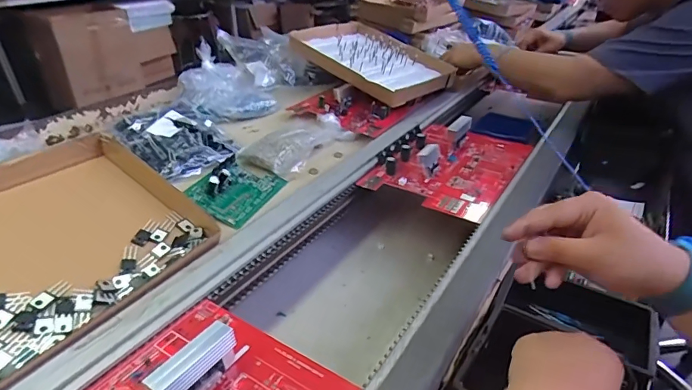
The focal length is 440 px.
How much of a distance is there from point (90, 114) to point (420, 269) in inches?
24.67

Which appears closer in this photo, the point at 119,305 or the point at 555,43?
the point at 119,305

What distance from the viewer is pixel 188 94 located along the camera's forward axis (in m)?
0.874

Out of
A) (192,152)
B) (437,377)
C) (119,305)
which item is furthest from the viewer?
(192,152)

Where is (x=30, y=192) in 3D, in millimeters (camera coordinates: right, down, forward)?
(-379, -2, 536)

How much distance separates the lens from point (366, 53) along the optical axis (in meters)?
1.012

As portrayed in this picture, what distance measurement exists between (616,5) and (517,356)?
83.1 cm

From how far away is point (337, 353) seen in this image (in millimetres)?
556

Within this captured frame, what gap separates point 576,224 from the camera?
32.4cm

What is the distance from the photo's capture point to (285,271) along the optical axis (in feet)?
2.176

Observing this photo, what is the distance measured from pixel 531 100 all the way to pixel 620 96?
0.264 m

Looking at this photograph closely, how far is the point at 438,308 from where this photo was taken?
0.451 m

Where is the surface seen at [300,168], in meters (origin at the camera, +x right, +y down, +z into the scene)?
(-0.072, -0.042, 0.710)

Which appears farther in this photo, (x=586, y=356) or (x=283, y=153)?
(x=283, y=153)

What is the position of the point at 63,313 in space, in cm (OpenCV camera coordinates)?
(-28.1, 11.8, 44.3)

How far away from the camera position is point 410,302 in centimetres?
62.4

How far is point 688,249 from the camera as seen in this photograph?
32.5 cm

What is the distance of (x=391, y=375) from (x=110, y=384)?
245 millimetres

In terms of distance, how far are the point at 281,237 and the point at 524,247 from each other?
0.321 metres

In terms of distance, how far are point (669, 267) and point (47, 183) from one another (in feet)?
2.137

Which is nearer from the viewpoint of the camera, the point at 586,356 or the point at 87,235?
the point at 586,356

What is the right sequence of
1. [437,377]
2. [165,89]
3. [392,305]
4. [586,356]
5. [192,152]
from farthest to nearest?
[165,89] > [192,152] > [392,305] > [437,377] > [586,356]

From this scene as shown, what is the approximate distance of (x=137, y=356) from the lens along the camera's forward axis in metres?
0.414
